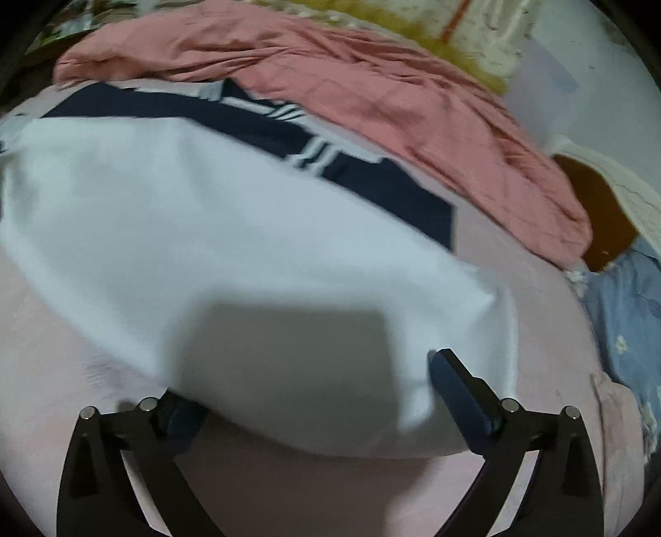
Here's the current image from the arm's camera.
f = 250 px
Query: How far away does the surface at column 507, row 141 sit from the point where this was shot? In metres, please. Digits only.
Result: 0.473
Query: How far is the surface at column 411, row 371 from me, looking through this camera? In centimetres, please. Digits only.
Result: 10.8
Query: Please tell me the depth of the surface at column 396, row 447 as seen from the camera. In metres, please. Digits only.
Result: 0.091
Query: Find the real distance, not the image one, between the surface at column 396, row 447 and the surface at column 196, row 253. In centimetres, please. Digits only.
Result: 13.0
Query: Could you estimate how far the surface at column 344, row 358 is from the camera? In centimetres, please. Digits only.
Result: 10.4
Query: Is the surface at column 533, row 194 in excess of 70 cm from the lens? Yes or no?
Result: No
